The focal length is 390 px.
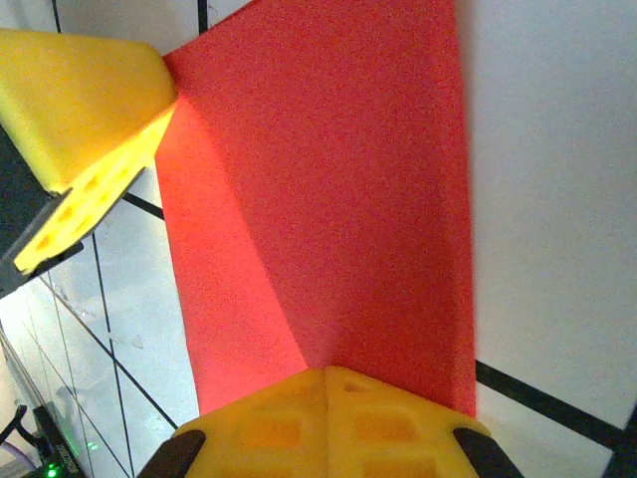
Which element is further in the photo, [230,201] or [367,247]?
[230,201]

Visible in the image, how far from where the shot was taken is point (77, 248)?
143 millimetres

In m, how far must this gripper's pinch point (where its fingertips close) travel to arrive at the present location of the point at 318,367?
0.005

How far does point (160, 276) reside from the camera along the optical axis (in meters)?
0.14

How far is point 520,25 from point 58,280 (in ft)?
0.94

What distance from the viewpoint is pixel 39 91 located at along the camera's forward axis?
0.08 m

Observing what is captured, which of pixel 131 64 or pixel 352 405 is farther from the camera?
pixel 131 64

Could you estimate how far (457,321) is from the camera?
2.63 inches

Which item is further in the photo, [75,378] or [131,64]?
[75,378]

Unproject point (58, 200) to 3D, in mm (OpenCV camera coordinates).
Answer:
(-55, -9, 83)

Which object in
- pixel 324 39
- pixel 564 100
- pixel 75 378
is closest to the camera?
pixel 564 100

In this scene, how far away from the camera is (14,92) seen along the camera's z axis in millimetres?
75

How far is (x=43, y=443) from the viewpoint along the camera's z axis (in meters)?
0.43

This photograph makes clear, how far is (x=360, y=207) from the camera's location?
2.90 inches

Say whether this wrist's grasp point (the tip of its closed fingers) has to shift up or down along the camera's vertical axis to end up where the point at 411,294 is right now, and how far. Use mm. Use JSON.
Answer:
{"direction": "up", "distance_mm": 25}

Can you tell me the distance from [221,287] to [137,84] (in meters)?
0.06

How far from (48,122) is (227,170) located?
0.124 ft

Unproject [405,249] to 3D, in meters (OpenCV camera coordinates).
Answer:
(0.015, 0.001, 0.070)

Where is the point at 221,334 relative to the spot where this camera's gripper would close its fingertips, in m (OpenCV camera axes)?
(-0.032, -0.006, 0.029)

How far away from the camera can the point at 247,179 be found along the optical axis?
9.4 centimetres

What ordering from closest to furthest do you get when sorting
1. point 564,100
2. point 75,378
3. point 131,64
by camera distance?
point 564,100 → point 131,64 → point 75,378

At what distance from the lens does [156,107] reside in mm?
96

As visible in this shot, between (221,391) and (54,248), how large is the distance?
0.07 m

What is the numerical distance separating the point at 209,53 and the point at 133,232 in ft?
0.28

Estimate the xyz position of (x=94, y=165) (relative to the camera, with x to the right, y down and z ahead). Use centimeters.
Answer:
(-4.9, -1.7, 8.5)

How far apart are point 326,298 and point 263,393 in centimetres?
2.3

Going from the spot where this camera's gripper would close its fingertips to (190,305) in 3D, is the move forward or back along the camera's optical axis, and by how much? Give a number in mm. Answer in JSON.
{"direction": "forward", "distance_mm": 38}
